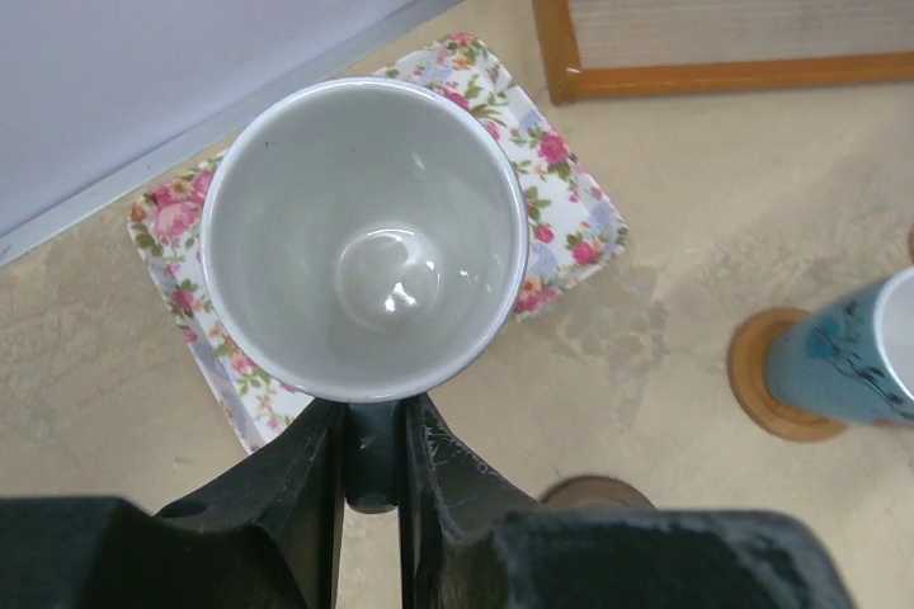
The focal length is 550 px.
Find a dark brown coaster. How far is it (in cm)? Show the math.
Pixel: (584, 491)
Edges: (546, 491), (640, 493)
Apparent span = √((640 − 546)² + (493 − 491)²) = 94 px
Actual span ≈ 5.9 cm
Distance = focal length × actual span ÷ apparent span = 550 × 5.9 ÷ 94 = 34.5 cm
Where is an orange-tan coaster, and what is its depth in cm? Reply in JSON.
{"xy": [797, 425], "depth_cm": 35.3}
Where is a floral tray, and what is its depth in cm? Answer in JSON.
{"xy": [576, 225], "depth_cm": 39.1}
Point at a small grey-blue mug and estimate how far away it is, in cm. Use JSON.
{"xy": [849, 362], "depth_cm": 27.5}
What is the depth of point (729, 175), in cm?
40.7
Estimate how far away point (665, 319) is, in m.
0.377
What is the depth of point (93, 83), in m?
0.351
